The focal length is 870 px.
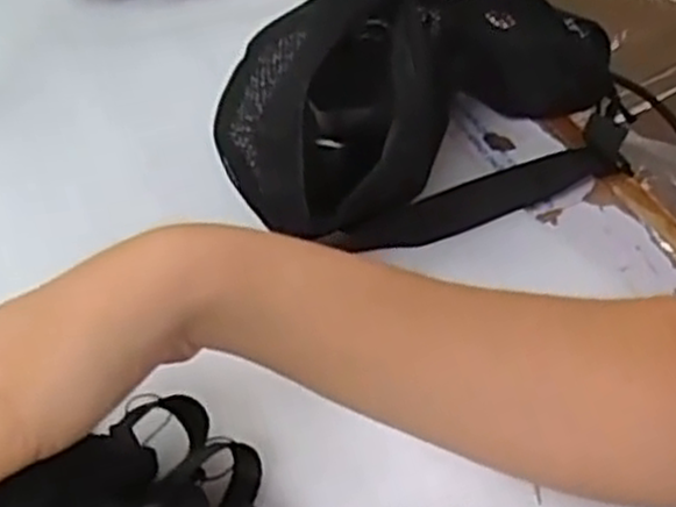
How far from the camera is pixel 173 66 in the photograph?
56.8 centimetres

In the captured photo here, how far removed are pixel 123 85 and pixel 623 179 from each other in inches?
12.29

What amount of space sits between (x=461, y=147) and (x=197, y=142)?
0.17 meters

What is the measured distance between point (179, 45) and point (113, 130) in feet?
0.24

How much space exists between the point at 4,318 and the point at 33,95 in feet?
0.94

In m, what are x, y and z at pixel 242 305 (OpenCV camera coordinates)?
(-0.029, 0.016, 0.277)

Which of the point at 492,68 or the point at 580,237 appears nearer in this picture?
the point at 580,237

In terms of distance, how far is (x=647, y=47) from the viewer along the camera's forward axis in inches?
45.33

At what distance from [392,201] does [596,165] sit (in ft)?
0.46

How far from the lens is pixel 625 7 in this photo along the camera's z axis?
1108 mm

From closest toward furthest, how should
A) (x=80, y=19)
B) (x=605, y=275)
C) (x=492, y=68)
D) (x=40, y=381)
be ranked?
1. (x=40, y=381)
2. (x=605, y=275)
3. (x=492, y=68)
4. (x=80, y=19)

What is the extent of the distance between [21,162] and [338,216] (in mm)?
221

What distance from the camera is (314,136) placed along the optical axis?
0.44 meters

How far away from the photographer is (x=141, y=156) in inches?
22.15

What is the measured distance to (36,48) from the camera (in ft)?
1.83

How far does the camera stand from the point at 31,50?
557 mm

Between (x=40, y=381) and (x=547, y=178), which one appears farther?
(x=547, y=178)

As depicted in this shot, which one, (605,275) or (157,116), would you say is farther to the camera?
(157,116)

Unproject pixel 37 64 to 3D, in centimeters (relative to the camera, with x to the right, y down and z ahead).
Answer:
(-17.9, -11.5, 54.3)

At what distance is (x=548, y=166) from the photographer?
1.603 ft

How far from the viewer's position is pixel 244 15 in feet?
2.01

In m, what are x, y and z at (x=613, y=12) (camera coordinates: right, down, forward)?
(0.365, -0.320, 1.106)

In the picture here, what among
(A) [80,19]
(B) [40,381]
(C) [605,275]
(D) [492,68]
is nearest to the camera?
(B) [40,381]
